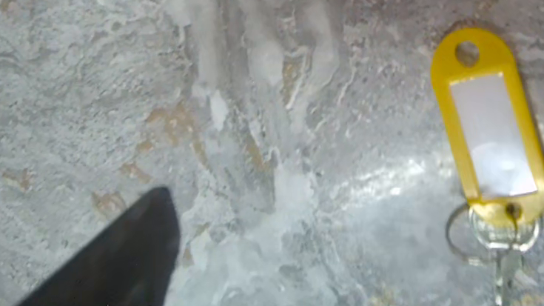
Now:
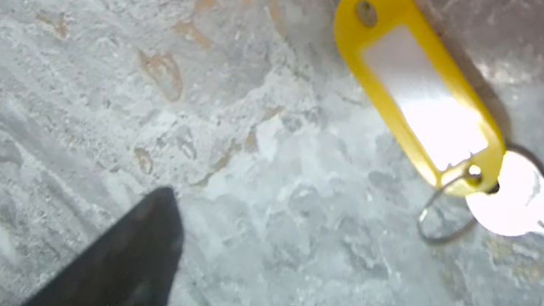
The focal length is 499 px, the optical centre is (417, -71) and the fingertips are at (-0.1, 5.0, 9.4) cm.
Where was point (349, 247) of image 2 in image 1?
out of view
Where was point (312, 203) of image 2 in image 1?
[239, 302]
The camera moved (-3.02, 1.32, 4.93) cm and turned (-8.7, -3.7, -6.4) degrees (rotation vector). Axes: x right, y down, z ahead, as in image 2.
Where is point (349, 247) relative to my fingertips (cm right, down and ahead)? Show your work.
In image 1: out of view, so can't triangulate
Estimated depth ~ 13.1 cm
Right of the camera ~ -1.8 cm
Down from the camera ~ 7.8 cm
Offset = (right, down, depth) - fingertips = (-1.8, 7.8, 13.1) - (-0.1, 5.0, 9.4) = (-1.7, 2.8, 3.7) cm
If I closed now, would that point be between the fingertips? no
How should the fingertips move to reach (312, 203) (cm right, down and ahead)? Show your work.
In image 1: (239, 302)
Lens distortion: small
Without the rotation = (239, 302) rotated by (8.7, 3.7, 6.4) degrees = (257, 172)
Parallax in x = 257 - 312 = -55 px
Pixels from centre = 257 - 417 = -160 px
Depth = (focal length * move right - pixels from centre * move ahead) / parallax = (499 * (-3.02) - (-160) * 4.93) / (-55) = (-1506.98 - (-788.8)) / (-55) = -718.18 / (-55) = 13.1 cm
Right of the camera ~ -2.8 cm
Down from the camera ~ 6.7 cm
Offset = (right, down, depth) - fingertips = (-2.8, 6.7, 13.1) - (-0.1, 5.0, 9.4) = (-2.7, 1.7, 3.7) cm
If I closed now, would that point be between the fingertips? no
